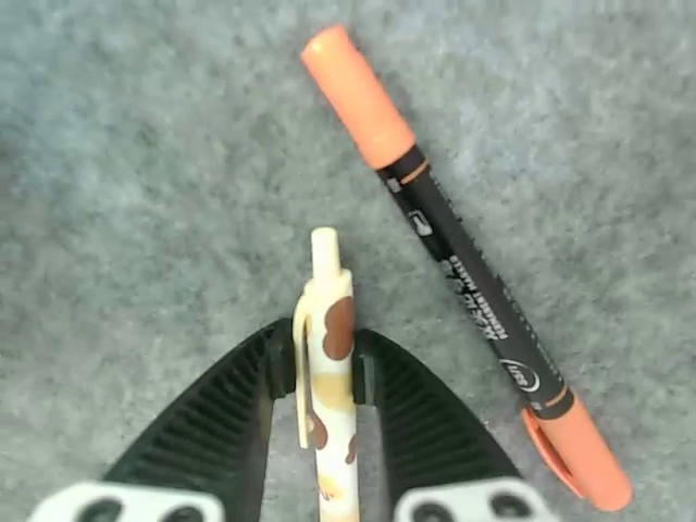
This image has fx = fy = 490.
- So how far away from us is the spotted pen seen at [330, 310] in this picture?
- about 10.2 cm
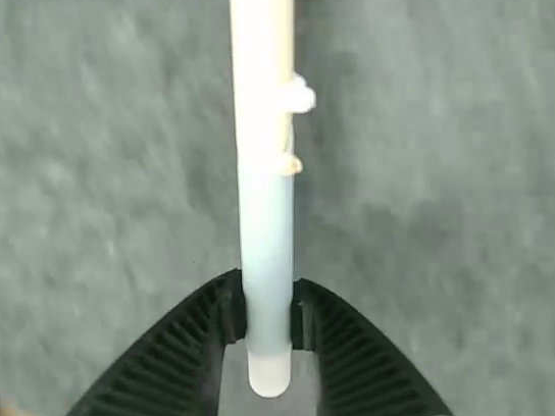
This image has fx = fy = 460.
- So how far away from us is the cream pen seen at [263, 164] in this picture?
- about 10.2 cm
